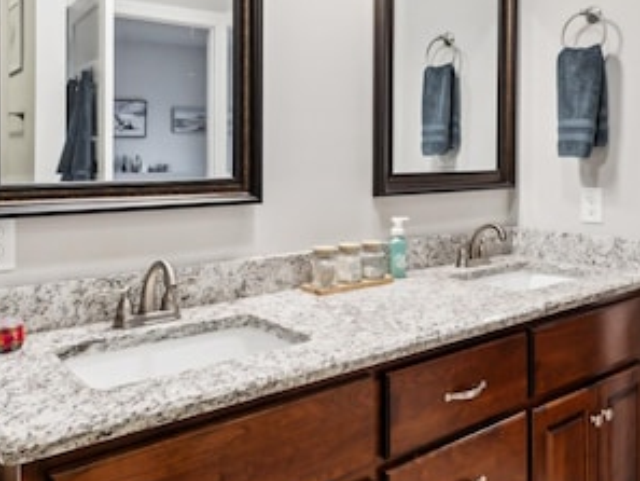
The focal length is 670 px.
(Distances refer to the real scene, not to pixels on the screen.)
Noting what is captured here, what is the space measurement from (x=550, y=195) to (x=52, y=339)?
1.76 m

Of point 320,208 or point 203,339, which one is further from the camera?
point 320,208

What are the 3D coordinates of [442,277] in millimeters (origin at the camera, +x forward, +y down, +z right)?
(2138, 111, 393)

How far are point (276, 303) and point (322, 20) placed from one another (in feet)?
2.77

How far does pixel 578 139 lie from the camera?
7.17ft

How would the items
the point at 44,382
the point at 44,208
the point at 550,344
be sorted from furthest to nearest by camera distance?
the point at 550,344
the point at 44,208
the point at 44,382

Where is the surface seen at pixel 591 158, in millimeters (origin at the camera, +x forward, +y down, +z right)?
(2280, -288, 948)

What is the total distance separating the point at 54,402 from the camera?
1119mm

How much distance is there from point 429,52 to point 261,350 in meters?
1.20

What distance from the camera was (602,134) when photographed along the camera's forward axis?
2204 millimetres

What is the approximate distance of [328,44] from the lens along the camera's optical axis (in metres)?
1.98

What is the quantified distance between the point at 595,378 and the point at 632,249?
19.0 inches

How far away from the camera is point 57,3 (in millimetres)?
1499

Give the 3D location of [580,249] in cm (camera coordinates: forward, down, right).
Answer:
(234, 3, 92)

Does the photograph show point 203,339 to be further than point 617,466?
No

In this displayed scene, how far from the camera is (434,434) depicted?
1.53 metres

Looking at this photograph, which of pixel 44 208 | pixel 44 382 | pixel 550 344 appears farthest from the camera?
pixel 550 344

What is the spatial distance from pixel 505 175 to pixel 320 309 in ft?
3.64

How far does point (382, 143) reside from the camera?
2.11m

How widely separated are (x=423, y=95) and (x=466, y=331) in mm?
994

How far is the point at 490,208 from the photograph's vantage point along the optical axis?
2474mm

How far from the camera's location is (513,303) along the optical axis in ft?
5.65

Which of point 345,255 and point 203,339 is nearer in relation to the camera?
point 203,339
